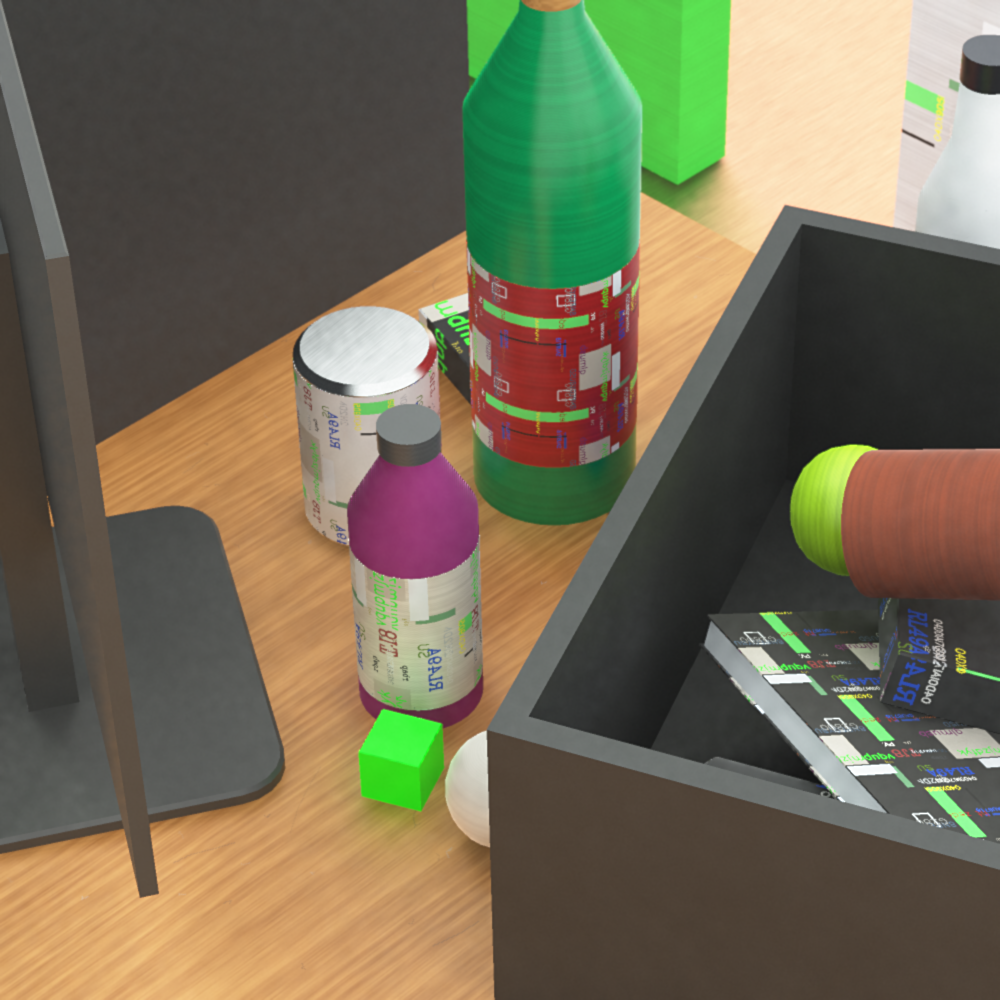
Prompt: distance camera the bottle at (416,575)
(A) 7 ft
(B) 4 ft
(C) 3 ft
(D) 11 ft
Response: (B)

Prompt: Guess how far the block at (401,760) is from the lens.
(A) 1 ft
(B) 9 ft
(C) 4 ft
(D) 2 ft
Response: (C)

Prompt: Range to point (539,566)?
(A) 2 ft
(B) 3 ft
(C) 5 ft
(D) 1 ft
Response: (C)

Prompt: Checking: how far is point (774,754) from my camera right now (feet)? Roughly is fine.
Response: 5 ft

Prompt: Please report the distance between the lens and the can at (350,398).
(A) 2 ft
(B) 9 ft
(C) 5 ft
Response: (C)

